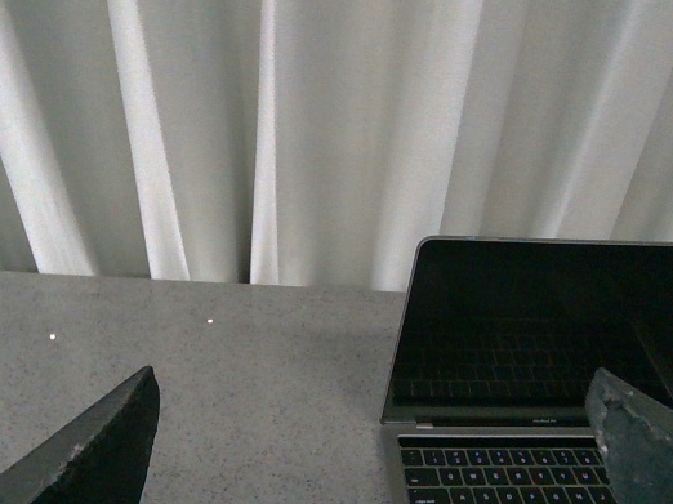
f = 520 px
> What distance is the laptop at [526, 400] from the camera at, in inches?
17.1 inches
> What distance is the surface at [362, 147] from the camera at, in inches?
23.8 inches
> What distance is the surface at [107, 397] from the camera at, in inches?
3.3 inches
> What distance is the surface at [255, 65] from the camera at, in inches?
21.6 inches
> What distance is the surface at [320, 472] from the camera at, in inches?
16.4 inches
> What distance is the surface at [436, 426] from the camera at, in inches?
18.3 inches
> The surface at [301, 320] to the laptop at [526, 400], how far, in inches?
10.5 inches
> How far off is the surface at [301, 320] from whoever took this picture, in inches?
23.7 inches
